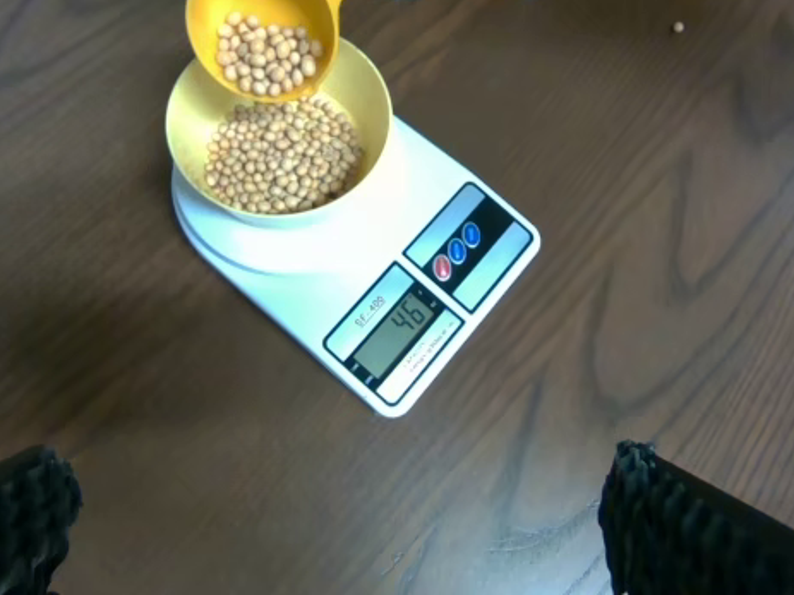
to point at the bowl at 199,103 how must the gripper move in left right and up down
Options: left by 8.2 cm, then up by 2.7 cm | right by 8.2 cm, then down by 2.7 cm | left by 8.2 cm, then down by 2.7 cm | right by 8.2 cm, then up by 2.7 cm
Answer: left by 8.2 cm, then up by 2.7 cm
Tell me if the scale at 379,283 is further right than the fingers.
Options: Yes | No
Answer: Yes
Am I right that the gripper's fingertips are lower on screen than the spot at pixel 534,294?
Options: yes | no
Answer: yes
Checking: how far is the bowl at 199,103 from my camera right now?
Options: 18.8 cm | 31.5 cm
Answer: 31.5 cm
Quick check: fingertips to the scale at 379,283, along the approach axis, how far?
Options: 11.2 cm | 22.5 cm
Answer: 22.5 cm
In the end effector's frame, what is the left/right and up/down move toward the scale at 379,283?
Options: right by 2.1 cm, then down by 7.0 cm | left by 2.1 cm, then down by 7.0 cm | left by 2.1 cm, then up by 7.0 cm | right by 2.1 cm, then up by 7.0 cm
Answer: right by 2.1 cm, then down by 7.0 cm
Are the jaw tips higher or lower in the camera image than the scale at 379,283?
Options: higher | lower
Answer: lower
